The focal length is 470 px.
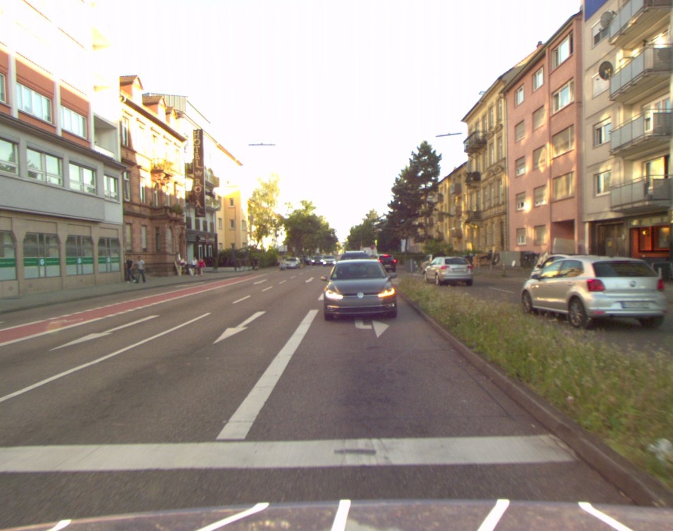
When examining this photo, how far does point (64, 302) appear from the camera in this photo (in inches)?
799

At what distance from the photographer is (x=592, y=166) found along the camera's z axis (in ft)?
87.1

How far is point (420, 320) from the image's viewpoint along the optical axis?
1125 centimetres

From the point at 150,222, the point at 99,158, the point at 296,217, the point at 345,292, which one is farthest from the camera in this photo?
the point at 296,217

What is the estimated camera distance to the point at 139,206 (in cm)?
3560

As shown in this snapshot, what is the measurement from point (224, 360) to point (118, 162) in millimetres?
27795

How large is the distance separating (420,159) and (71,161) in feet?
140

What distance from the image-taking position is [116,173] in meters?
31.8

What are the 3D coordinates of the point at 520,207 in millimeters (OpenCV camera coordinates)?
(15337, -4805, 38392)

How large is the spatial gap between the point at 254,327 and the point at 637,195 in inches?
740

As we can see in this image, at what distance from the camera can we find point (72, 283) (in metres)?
26.6

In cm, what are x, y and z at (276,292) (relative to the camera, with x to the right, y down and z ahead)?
(-277, 130, 2199)

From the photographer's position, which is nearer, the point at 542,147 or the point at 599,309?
the point at 599,309

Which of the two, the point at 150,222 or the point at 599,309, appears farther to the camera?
the point at 150,222

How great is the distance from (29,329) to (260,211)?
56001 mm

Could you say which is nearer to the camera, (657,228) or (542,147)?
(657,228)

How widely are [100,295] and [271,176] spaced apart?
1904 inches

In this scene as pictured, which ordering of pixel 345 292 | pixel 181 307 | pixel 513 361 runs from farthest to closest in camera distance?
pixel 181 307 > pixel 345 292 > pixel 513 361

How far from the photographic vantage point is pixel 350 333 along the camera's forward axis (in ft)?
32.6

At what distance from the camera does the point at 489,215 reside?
45.1m

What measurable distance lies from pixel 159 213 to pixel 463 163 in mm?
34219

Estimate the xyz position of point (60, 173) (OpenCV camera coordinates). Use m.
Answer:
(-14.74, -4.92, 25.37)

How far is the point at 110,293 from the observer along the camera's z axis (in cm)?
2434
